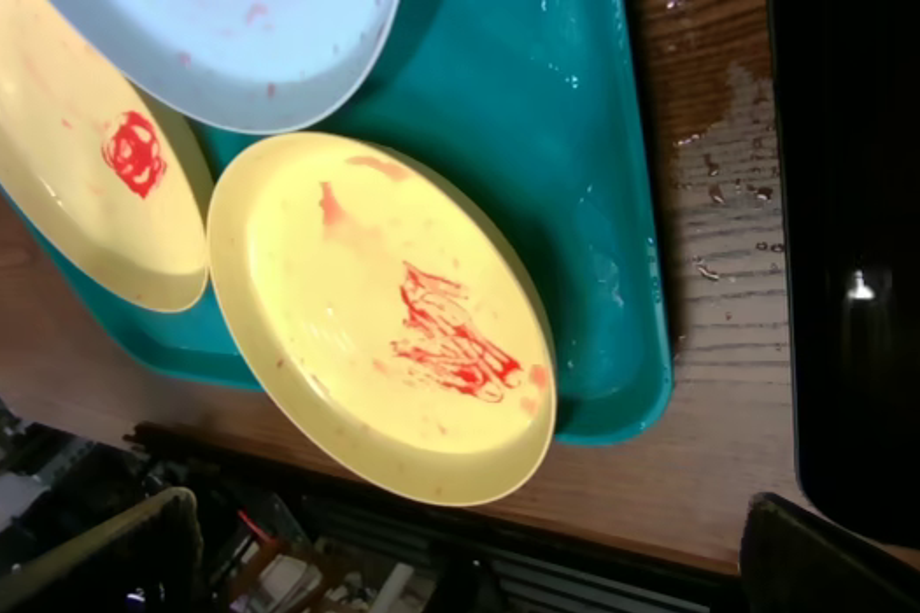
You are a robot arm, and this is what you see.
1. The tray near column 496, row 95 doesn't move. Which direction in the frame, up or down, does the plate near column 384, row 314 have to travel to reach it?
up
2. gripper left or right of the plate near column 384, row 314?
right
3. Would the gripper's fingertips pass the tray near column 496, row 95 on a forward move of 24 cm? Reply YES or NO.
YES
